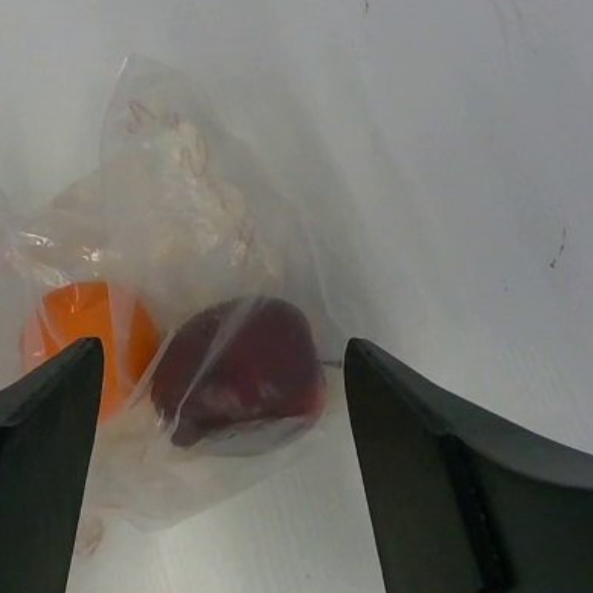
Which way should the camera pan to push the orange at (102, 311) out of the frame as quickly as possible: right or left?
Right.
Suppose the image is mirrored so that its top and bottom trade places. Is the orange at (102, 311) then on the right or left side?
Left.
